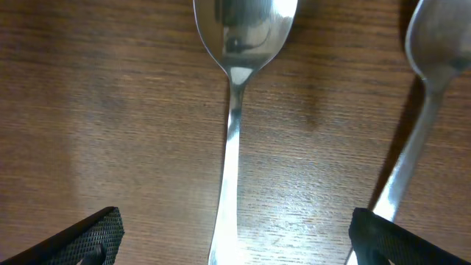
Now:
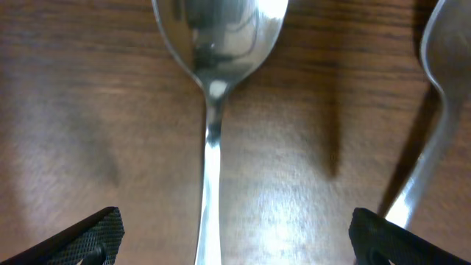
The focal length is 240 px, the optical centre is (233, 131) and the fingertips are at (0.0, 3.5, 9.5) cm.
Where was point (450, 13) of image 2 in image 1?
[430, 10]
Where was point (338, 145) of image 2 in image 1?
[339, 126]
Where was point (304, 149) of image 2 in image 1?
[309, 130]
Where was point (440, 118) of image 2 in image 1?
[424, 103]
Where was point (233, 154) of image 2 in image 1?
[250, 132]
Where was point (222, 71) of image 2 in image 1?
[244, 60]
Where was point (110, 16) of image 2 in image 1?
[157, 19]
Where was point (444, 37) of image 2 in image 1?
[424, 31]
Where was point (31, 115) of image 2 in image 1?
[88, 98]
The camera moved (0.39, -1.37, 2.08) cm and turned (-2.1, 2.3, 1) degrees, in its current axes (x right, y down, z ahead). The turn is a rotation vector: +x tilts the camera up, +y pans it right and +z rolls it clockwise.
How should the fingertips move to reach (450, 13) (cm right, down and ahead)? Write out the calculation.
Match in image 1: (430, 10)
Lens distortion: small
Corrected for the turn = (430, 10) rotated by (2.1, -2.3, -1) degrees = (416, -1)
Disparity in x = 416 - 450 = -34 px
Pixels from centre = 416 - 233 = 183 px
Depth = (focal length × move right - pixels from centre × move ahead) / disparity = (240 × 0.39 - 183 × 2.08) / (-34) = (93.6 - 380.64) / (-34) = -287.04 / (-34) = 8.4 cm
Right of the camera = (x - centre x) × depth / focal length = (450 - 233) × 8.4 / 240 = 7.6 cm
Down from the camera = (y - centre y) × depth / focal length = (13 - 131) × 8.4 / 240 = -4.1 cm
From the fingertips = (right, down, depth) - fingertips = (7.6, -4.1, 8.4) - (0.0, 3.5, 9.5) = (7.6, -7.6, -1.1) cm
Is that point where the fingertips would close? no
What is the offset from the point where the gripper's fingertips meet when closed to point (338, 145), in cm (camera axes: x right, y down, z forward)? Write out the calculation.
Match in image 1: (339, 126)
Lens distortion: small
Corrected for the turn = (339, 126) rotated by (2.1, -2.3, -1) degrees = (328, 116)
Disparity in y = 116 - 145 = -29 px
Pixels from centre = 116 - 131 = -15 px
Depth = (focal length × move down - pixels from centre × move ahead) / disparity = (240 × (-1.37) - (-15) × 2.08) / (-29) = (-328.8 - (-31.2)) / (-29) = -297.6 / (-29) = 10.3 cm
Right of the camera = (x - centre x) × depth / focal length = (338 - 233) × 10.3 / 240 = 4.5 cm
Down from the camera = (y - centre y) × depth / focal length = (145 - 131) × 10.3 / 240 = 0.6 cm
From the fingertips = (right, down, depth) - fingertips = (4.5, 0.6, 10.3) - (0.0, 3.5, 9.5) = (4.5, -2.9, 0.8) cm
Is that point where the fingertips would close? no
